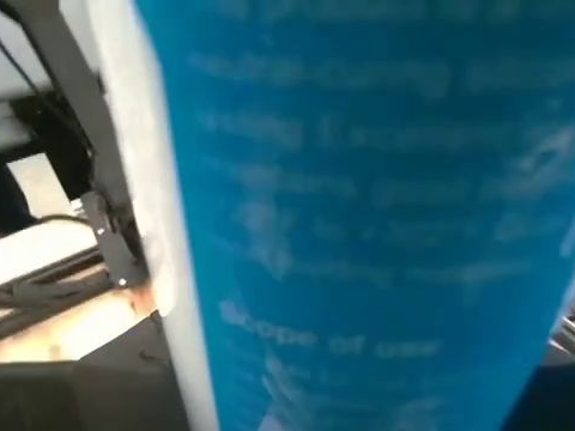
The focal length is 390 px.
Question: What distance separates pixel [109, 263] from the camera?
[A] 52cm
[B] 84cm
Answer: [A] 52cm

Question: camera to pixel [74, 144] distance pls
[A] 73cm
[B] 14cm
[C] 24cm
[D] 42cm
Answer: [A] 73cm

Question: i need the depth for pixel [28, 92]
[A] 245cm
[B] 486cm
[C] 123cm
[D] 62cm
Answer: [D] 62cm

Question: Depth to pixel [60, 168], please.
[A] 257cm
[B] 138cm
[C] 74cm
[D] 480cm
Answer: [C] 74cm

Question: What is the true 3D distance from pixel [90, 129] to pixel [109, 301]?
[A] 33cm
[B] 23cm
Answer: [B] 23cm

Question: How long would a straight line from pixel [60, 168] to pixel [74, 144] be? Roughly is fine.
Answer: 6cm

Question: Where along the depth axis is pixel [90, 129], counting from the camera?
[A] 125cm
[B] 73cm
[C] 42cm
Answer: [C] 42cm

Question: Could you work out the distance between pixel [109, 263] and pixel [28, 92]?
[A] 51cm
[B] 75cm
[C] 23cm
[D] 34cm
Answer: [D] 34cm

